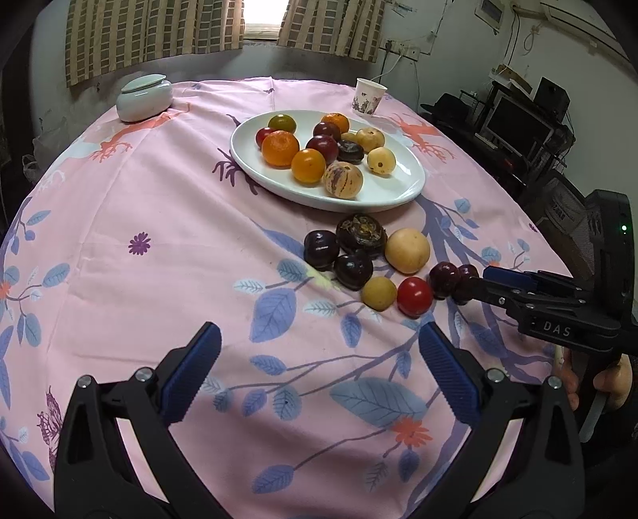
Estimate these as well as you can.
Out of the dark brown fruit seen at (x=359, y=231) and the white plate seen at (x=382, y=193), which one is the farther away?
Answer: The white plate.
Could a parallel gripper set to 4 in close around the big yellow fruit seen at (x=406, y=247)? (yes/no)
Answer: Yes.
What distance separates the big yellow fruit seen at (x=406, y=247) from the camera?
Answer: ~20.7 cm.
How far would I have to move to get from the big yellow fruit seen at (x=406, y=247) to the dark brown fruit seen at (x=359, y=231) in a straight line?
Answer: ~4.4 cm.
